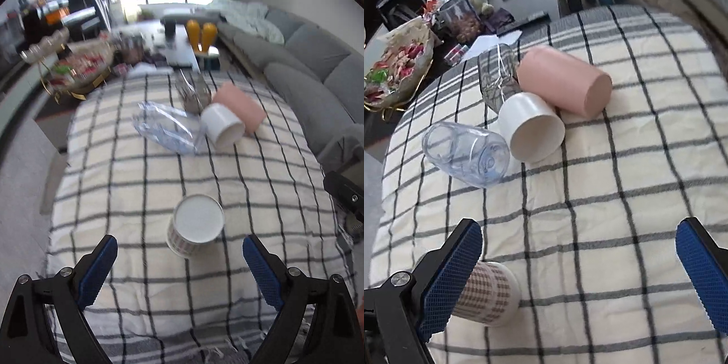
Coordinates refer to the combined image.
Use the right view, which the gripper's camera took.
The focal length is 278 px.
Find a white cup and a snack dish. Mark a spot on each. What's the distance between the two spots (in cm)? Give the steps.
White cup: pixel (532, 130), depth ≈ 29.9 cm
Snack dish: pixel (395, 71), depth ≈ 63.7 cm
Offset in the image plane ≈ 50.5 cm
Depth offset = 63.7 − 29.9 = 33.8 cm
Straight-line distance = √(offset in the image plane² + depth offset²) = √(50.5² + 33.8²) = 60.8 cm
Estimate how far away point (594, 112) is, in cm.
33.4
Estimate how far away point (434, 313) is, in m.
0.065
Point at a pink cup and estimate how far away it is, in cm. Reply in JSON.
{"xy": [564, 85], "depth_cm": 31.5}
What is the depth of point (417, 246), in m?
0.312
